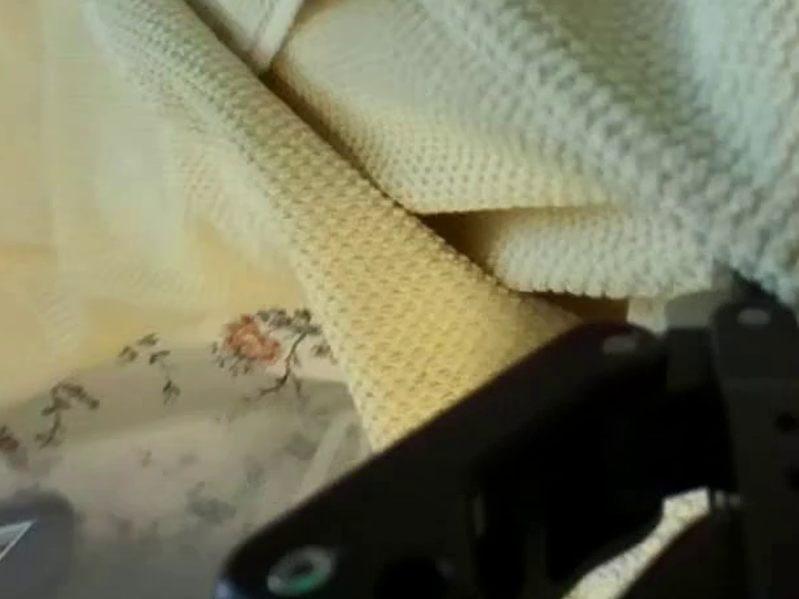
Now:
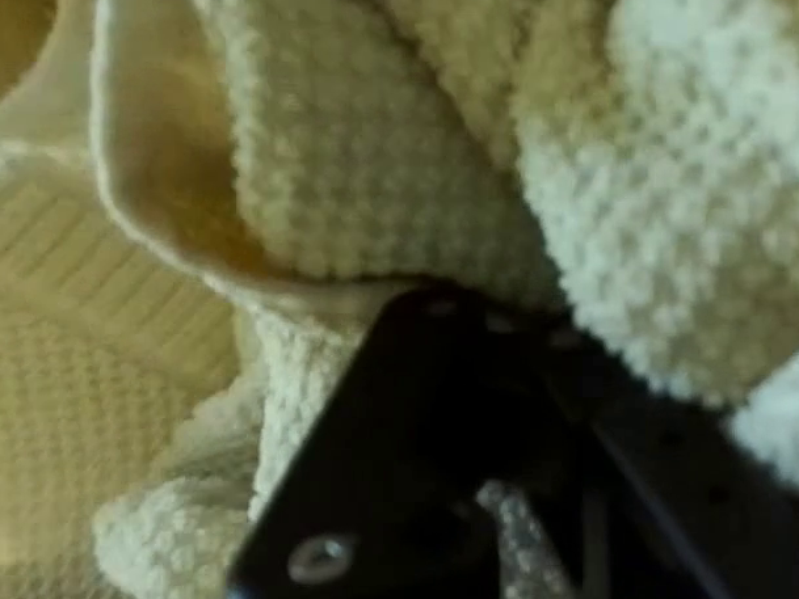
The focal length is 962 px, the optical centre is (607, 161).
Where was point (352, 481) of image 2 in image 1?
on the gripper
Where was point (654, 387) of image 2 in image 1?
on the gripper
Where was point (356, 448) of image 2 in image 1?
on the gripper
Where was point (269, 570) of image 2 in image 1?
on the gripper
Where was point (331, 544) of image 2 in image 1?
on the gripper
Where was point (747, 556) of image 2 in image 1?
on the gripper
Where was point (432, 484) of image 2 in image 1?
on the gripper
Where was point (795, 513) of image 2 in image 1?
on the gripper
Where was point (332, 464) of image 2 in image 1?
on the gripper
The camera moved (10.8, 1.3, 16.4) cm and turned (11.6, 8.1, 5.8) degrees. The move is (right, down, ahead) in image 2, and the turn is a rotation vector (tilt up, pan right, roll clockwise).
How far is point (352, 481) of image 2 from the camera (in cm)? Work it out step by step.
In image 1: it moves with the camera, so can't triangulate
Depth: about 9.5 cm
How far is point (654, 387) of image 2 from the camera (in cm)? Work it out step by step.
In image 1: it moves with the camera, so can't triangulate
Depth: about 10.3 cm
